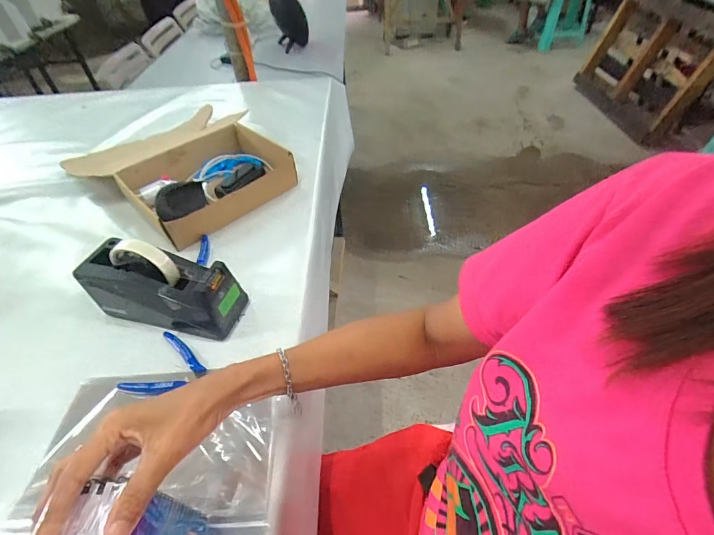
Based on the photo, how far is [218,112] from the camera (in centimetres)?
104.6

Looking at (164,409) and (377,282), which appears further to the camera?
(377,282)

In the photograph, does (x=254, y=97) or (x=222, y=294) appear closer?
(x=222, y=294)

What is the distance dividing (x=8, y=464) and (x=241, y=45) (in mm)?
1105

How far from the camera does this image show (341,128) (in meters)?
1.211

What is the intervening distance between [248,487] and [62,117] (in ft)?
3.795

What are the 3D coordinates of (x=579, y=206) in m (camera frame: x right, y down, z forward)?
(0.147, -0.040, 0.246)

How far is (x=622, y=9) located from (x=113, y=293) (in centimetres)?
236.4

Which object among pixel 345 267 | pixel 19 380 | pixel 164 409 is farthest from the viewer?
pixel 345 267

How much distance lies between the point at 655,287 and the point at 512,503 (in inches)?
6.39

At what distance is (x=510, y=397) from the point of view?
0.266 meters

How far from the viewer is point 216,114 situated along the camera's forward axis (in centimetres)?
105.9

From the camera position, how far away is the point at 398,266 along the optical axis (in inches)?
63.35

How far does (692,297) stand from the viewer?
0.559 ft

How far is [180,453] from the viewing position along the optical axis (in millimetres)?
285

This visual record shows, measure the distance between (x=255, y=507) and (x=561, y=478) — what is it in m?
0.292

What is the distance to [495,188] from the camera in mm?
1846

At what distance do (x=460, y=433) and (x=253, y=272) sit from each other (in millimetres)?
399

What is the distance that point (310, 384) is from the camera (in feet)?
1.191

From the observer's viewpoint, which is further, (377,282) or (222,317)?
(377,282)

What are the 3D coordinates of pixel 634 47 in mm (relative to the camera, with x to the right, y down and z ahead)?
(1337, -1057, 1798)

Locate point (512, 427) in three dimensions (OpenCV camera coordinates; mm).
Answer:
(106, 109, 255)

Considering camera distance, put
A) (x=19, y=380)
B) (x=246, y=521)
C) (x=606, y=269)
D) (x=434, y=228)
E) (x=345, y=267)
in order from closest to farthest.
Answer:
(x=606, y=269) → (x=246, y=521) → (x=19, y=380) → (x=345, y=267) → (x=434, y=228)
